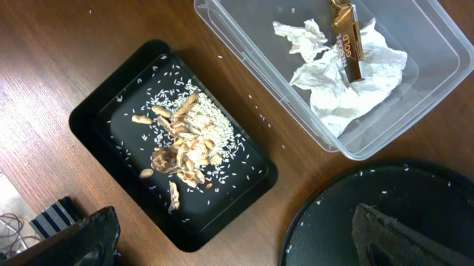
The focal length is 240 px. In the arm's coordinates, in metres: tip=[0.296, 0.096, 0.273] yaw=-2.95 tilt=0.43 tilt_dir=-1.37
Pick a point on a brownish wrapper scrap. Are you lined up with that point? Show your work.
Brownish wrapper scrap: pixel (346, 29)
Spot straight below the gripper: (237, 151)
Gap right in the image ~ 0.149 m
Gap up in the image ~ 0.176 m
Image right, in the arm's axes = (cos(yaw), sin(yaw)) = (cos(-2.95), sin(-2.95)) = (-0.982, -0.190)
Image up, in the arm's axes = (-sin(yaw), cos(yaw)) = (0.190, -0.982)
Move = gap right * image right + gap up * image up = 0.149 * (-0.982, -0.190) + 0.176 * (0.190, -0.982) = (-0.113, -0.201) m
Goal = tip + move = (0.296, 0.096) + (-0.113, -0.201) = (0.183, -0.105) m
Length of the move = sqrt((-0.113)**2 + (-0.201)**2) = 0.231 m
Lined up (within 0.02 m)? 0.231 >= 0.02, so no
